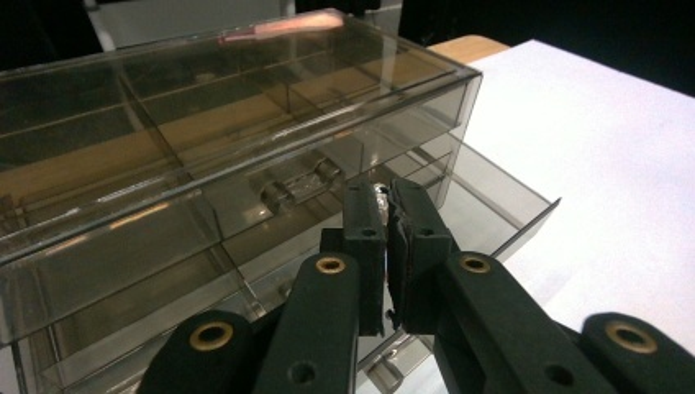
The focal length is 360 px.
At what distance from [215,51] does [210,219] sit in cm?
13.6

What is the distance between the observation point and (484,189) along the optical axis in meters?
0.210

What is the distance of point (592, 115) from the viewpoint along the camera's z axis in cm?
36.9

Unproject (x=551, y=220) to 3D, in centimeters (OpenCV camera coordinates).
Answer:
(15.0, 1.7, 26.0)

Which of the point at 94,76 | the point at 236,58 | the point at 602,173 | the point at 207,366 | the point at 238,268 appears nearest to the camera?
the point at 207,366

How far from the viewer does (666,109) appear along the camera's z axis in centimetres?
38.4

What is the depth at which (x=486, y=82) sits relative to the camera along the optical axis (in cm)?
41.7

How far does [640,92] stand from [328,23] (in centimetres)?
38.9

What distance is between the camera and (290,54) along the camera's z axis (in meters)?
0.230

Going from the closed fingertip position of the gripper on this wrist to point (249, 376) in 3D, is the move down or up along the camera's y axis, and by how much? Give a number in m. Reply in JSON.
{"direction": "down", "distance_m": 0.023}

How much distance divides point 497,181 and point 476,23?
1049 mm

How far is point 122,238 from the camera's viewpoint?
111 mm

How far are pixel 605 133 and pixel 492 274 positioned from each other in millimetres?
364

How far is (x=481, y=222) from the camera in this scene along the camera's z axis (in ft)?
0.841

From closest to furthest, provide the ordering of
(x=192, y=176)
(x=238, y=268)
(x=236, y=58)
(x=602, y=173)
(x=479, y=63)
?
(x=192, y=176) < (x=238, y=268) < (x=236, y=58) < (x=602, y=173) < (x=479, y=63)

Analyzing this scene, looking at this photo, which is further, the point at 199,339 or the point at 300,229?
the point at 300,229

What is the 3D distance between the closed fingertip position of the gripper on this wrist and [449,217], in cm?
15.9

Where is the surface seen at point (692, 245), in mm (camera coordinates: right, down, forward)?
(241, 34, 248)

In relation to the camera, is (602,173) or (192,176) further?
(602,173)

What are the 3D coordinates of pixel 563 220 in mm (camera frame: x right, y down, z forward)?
(158, 17, 260)

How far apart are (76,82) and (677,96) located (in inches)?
22.32

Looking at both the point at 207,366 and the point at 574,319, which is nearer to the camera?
the point at 207,366

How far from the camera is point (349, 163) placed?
162 millimetres

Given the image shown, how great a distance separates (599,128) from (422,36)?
107.2 centimetres

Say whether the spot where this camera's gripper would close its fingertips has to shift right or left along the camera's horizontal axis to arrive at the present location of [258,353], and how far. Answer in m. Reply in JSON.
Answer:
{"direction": "left", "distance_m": 0.026}

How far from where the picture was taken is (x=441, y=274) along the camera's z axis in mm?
74

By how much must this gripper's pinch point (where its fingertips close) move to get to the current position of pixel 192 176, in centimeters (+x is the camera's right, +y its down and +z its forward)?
(-6.2, -1.4, 0.6)
